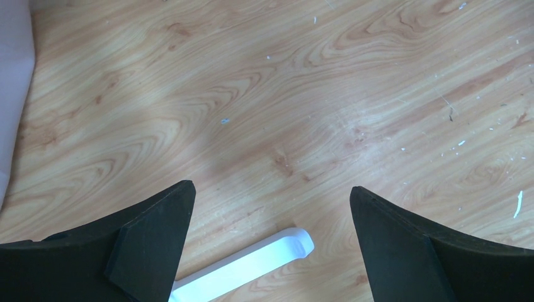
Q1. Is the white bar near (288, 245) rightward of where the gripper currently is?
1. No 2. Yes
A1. 2.

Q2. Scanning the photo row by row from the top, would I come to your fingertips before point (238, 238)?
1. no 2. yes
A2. 2.

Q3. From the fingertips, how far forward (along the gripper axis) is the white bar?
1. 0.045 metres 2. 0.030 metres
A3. 2.

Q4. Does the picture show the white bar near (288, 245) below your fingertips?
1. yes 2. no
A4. 1.

